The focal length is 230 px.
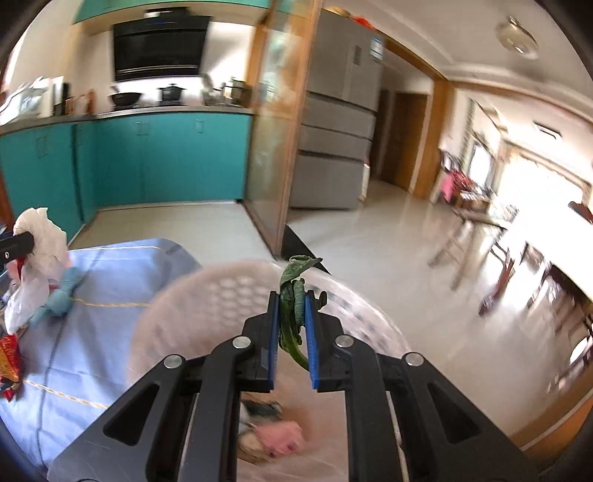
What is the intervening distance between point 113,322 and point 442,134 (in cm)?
450.5

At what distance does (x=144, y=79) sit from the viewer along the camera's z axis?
134.0 cm

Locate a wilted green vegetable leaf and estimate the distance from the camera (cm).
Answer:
(291, 293), 12.0 cm

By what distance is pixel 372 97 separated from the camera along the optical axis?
1656mm

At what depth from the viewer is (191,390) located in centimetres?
6.1

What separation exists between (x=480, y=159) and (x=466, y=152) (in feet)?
1.738

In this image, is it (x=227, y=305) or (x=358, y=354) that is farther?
(x=227, y=305)

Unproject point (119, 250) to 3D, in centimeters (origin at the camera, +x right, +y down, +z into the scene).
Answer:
(-33.5, 1.9, 34.4)

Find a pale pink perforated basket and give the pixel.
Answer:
(208, 308)

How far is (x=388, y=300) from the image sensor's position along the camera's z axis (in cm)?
103.7

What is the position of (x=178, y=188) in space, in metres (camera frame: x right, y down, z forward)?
(-0.897, -0.407, 1.592)

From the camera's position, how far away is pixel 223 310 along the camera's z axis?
261 mm

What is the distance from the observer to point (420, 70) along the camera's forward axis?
264.1 centimetres

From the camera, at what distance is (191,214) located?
1.566 meters

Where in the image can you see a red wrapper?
(9,363)

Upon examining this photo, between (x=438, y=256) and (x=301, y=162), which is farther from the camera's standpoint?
(x=301, y=162)

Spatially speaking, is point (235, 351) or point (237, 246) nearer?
point (235, 351)

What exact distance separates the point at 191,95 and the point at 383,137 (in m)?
3.993

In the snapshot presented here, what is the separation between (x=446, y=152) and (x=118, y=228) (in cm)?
476.7

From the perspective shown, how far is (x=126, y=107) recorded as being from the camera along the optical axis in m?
1.230
